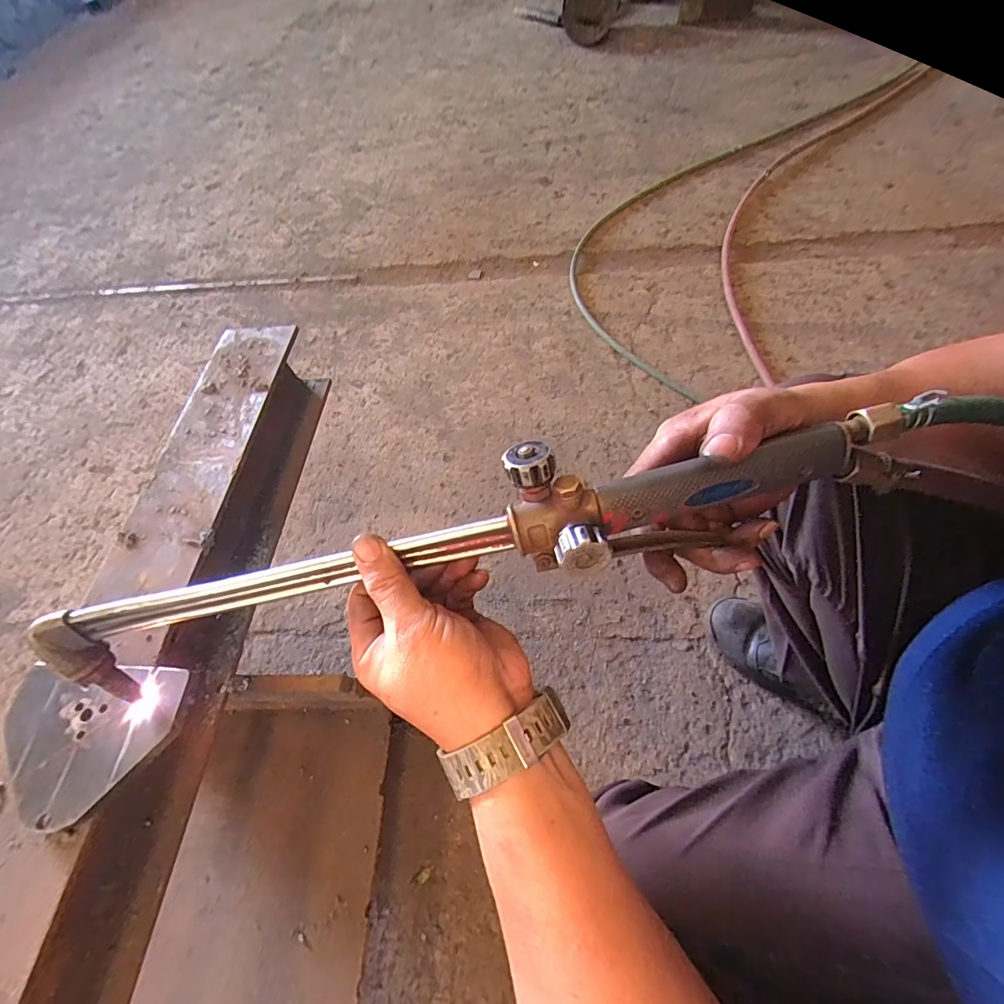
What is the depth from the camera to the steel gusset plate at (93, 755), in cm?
33.4
